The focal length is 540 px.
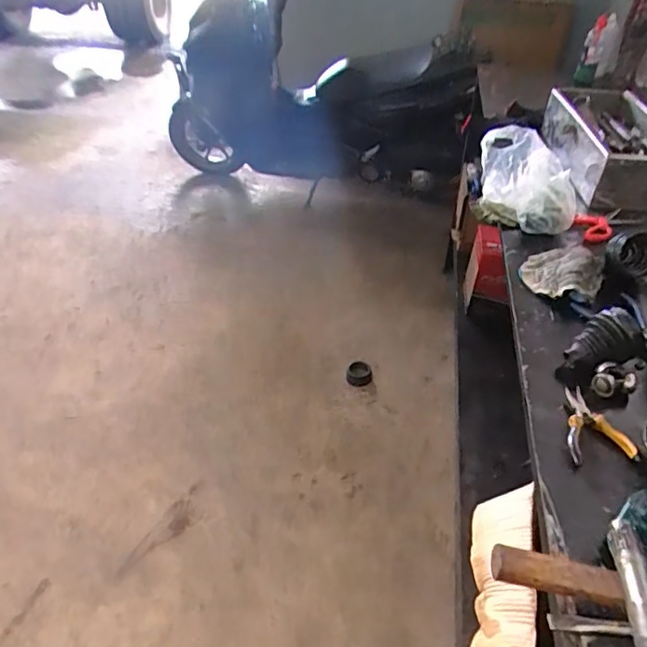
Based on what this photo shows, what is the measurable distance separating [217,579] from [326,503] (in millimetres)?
390

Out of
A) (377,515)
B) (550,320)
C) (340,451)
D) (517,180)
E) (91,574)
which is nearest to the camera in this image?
(550,320)

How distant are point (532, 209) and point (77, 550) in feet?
4.824

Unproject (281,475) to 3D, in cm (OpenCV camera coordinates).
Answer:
(-13.9, 49.8, 177.5)

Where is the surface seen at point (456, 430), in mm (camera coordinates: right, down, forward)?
(441, 355, 1805)

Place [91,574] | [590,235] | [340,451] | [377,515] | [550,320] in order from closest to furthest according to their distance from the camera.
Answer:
[550,320] < [590,235] < [91,574] < [377,515] < [340,451]

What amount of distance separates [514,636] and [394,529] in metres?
0.878

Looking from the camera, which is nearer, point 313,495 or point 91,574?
point 91,574

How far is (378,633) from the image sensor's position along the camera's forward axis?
4.521 feet

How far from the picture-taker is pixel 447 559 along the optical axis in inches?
59.25

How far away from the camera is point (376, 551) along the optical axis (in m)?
1.565

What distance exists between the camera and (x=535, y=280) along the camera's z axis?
99.8cm

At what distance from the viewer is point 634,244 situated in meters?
1.010

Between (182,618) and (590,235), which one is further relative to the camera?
(182,618)

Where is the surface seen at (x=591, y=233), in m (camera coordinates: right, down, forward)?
(0.587, -0.197, 1.189)

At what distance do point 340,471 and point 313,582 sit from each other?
0.379 meters

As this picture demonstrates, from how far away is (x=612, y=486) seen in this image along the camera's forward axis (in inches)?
25.30

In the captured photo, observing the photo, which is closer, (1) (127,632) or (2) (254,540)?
(1) (127,632)

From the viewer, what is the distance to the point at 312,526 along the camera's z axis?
5.337 ft

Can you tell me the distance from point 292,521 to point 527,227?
1.072m

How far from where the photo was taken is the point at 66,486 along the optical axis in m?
1.714

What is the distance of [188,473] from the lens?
1.754m

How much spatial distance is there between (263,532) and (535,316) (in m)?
1.076
